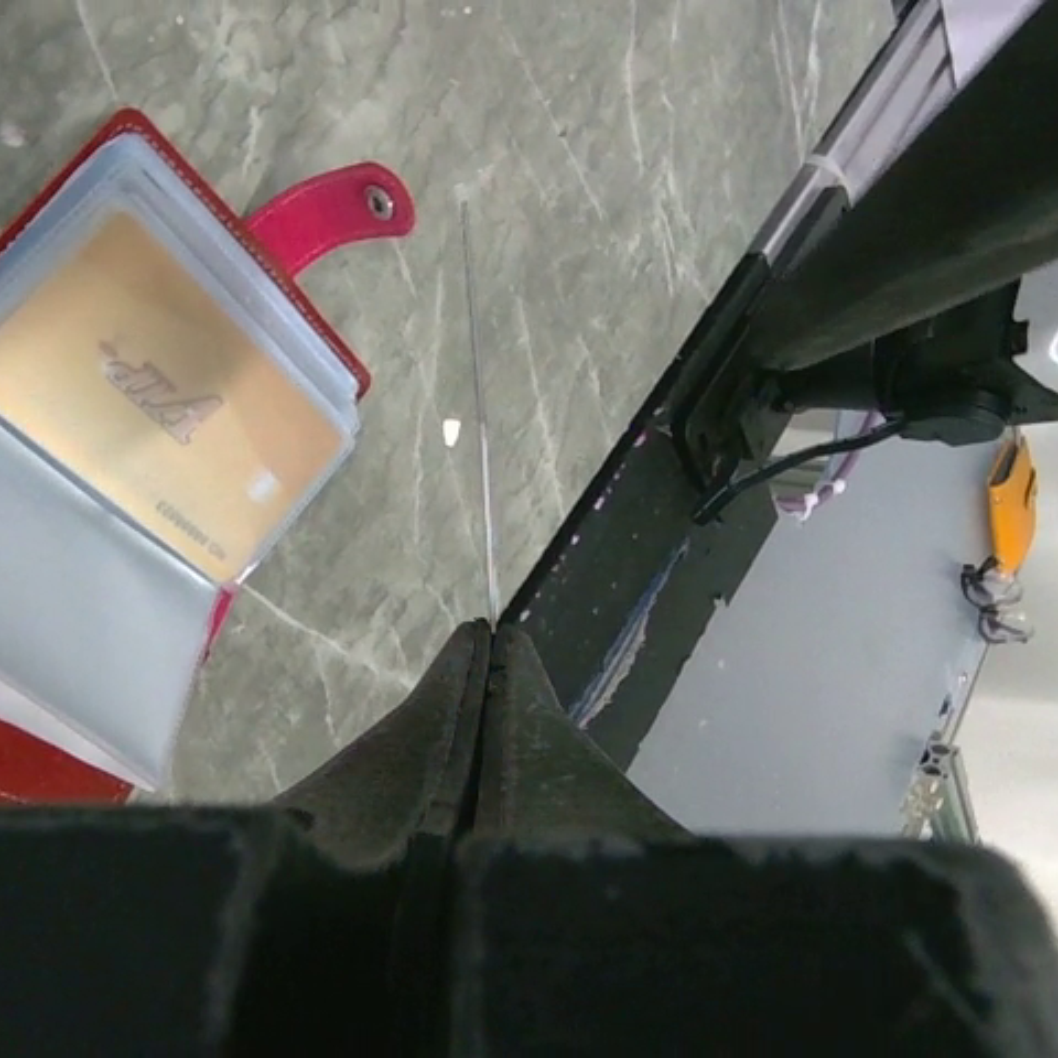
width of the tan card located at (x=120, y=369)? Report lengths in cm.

5.4

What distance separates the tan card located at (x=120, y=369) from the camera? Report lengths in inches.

9.0

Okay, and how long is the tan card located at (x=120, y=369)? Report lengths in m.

0.085

